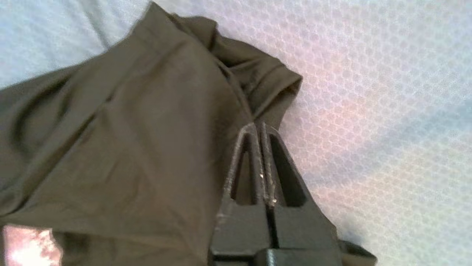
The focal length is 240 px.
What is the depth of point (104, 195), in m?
0.174
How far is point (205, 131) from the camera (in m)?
0.163
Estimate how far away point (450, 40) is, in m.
0.175
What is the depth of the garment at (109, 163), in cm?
18.2
